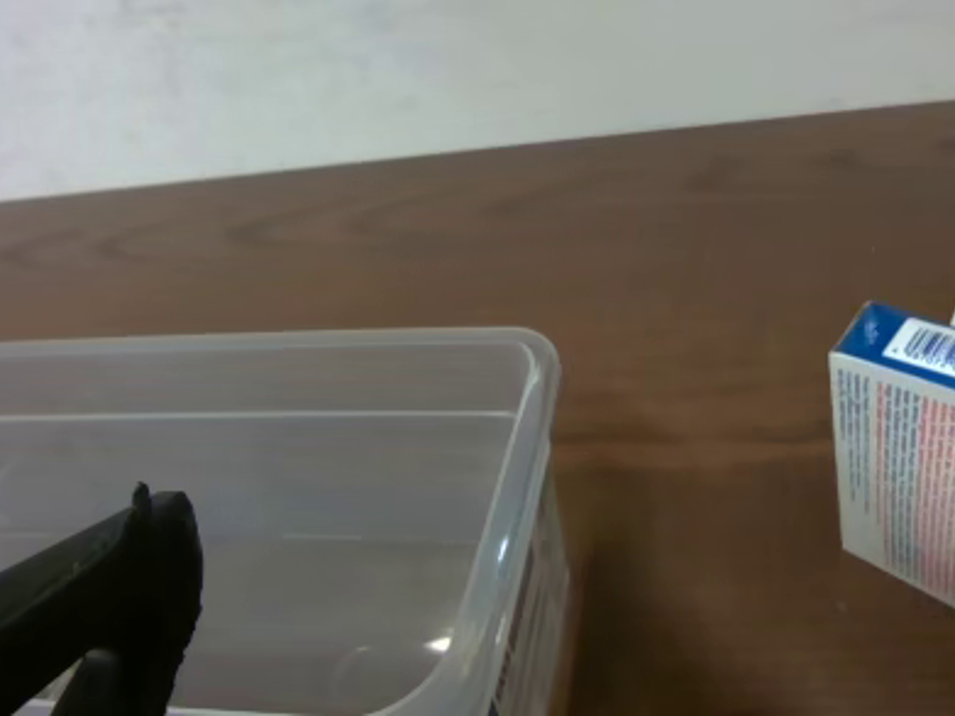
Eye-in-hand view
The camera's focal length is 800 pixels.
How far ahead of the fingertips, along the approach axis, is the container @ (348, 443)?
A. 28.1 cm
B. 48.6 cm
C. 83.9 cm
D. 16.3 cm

D. 16.3 cm

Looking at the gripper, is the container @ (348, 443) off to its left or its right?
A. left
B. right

A. left

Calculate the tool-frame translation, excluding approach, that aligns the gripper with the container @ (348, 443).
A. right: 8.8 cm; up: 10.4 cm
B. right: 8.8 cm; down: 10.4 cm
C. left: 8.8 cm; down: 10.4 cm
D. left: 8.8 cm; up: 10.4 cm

C. left: 8.8 cm; down: 10.4 cm

